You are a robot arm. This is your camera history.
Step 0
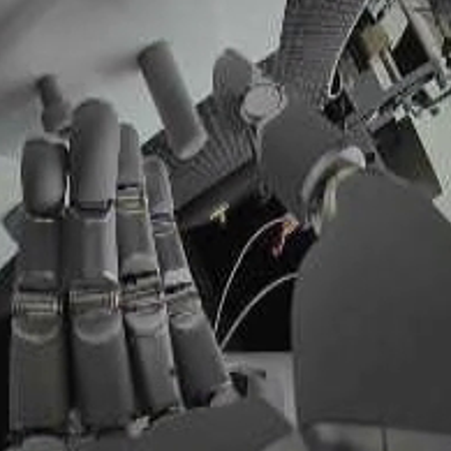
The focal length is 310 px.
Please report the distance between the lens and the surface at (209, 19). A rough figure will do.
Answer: Approximately 0.15 metres.
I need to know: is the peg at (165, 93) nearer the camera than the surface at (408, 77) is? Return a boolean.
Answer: true
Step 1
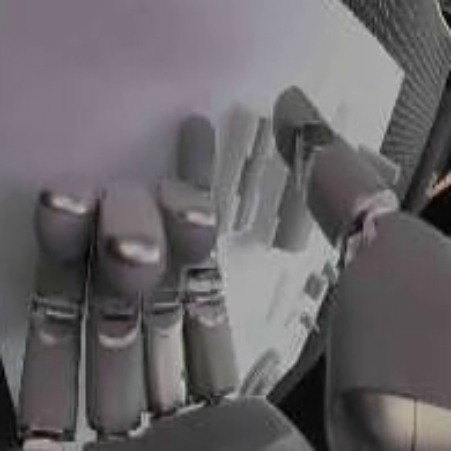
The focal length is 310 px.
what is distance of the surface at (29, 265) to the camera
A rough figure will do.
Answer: 0.10 metres.
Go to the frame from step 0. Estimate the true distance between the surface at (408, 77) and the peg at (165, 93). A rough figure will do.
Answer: Approximately 1.31 metres.
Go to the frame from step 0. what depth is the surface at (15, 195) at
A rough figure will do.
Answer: Approximately 0.16 metres.
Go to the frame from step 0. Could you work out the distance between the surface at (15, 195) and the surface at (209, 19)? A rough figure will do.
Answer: Roughly 0.14 metres in a straight line.
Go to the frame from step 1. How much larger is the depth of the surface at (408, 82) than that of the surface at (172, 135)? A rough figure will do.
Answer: About 0.22 metres further away.
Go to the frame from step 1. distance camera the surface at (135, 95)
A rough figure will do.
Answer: The depth is 0.11 metres.
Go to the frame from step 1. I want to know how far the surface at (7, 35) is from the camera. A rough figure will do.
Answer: The camera is 0.07 metres from the surface at (7, 35).
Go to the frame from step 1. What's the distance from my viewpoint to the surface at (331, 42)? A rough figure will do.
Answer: The camera is 0.18 metres from the surface at (331, 42).
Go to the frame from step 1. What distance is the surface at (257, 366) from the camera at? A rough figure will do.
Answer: It's roughly 0.32 metres from the lens.
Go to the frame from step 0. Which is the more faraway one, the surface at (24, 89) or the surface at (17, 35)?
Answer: Farther: the surface at (24, 89)
